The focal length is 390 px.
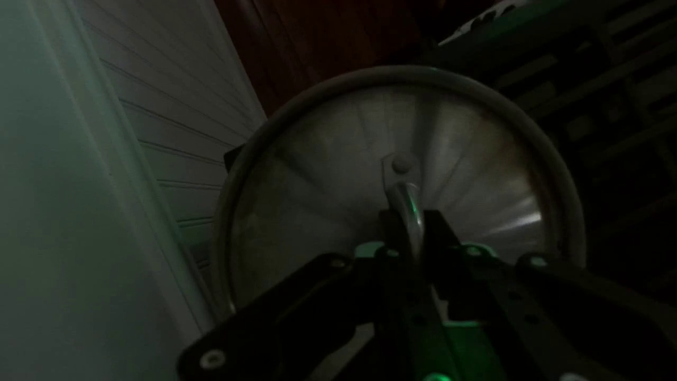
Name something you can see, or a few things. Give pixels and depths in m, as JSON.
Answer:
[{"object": "lid", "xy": [317, 201], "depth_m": 0.192}]

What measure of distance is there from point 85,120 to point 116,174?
0.174 ft

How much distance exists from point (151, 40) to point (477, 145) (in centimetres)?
53.1

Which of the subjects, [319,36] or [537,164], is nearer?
[537,164]

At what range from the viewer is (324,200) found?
19.1cm

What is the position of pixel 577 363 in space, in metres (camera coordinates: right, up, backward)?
(0.045, -0.032, -0.073)

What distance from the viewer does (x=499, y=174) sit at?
0.189 metres

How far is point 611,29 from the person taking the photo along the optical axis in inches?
11.79

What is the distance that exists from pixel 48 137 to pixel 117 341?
6.19 inches

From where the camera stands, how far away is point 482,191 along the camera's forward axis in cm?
18.6

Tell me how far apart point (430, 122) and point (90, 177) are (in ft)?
0.887

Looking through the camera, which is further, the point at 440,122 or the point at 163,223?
the point at 163,223

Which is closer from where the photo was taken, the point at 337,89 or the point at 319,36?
the point at 337,89

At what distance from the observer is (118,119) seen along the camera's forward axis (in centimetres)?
35.0

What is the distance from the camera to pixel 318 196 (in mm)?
192

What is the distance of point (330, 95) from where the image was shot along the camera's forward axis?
0.193 metres

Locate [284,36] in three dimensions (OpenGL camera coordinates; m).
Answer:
(-0.198, 0.548, -1.365)

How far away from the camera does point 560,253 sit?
189 mm
